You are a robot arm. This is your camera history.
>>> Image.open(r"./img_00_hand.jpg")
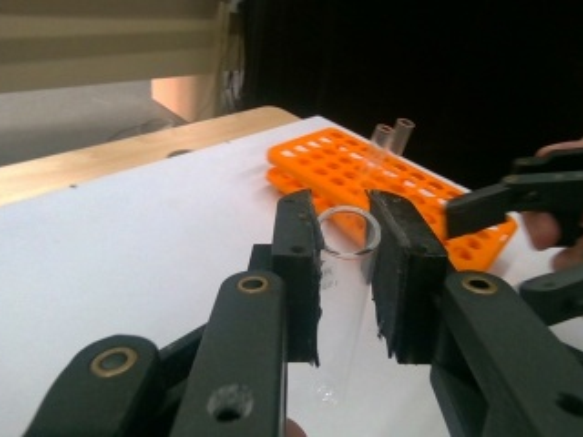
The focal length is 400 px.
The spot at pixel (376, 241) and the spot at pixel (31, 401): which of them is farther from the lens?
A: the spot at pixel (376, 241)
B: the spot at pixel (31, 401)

B

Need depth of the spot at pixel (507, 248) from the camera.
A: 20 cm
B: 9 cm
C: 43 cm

C

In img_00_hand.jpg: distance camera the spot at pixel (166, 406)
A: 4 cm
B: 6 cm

B

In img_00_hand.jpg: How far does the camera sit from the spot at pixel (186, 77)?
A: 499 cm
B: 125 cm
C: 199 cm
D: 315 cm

C

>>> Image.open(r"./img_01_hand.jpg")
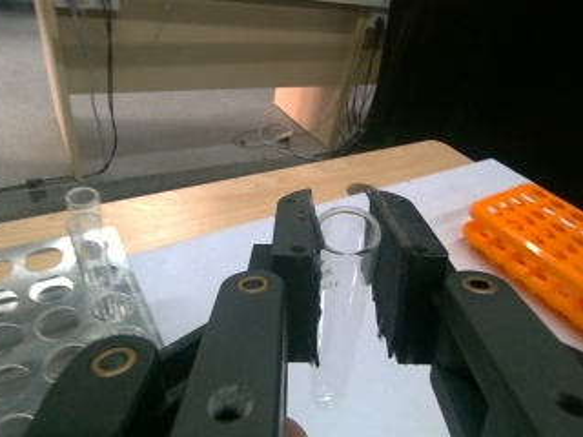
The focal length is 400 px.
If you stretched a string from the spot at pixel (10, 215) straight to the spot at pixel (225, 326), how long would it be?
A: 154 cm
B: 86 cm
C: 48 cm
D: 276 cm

A

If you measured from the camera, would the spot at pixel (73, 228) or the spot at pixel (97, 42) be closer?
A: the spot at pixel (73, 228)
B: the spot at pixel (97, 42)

A

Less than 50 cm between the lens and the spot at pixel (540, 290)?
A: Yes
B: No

A

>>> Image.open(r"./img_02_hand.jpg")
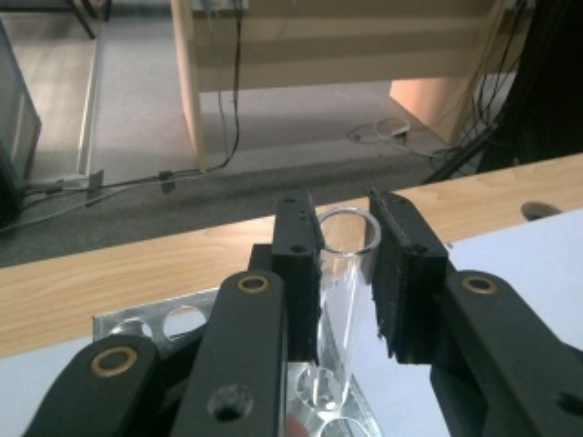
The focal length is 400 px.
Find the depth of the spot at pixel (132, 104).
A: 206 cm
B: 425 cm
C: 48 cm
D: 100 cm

A

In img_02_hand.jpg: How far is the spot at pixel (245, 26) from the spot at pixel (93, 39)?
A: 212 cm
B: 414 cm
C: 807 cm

A

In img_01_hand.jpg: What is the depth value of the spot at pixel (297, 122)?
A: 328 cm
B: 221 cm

B

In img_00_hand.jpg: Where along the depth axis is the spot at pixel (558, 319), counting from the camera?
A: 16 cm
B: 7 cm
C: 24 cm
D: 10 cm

A

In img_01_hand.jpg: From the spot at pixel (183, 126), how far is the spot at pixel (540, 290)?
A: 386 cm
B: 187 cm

B

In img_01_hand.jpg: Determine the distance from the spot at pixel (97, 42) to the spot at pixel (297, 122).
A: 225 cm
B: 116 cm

B

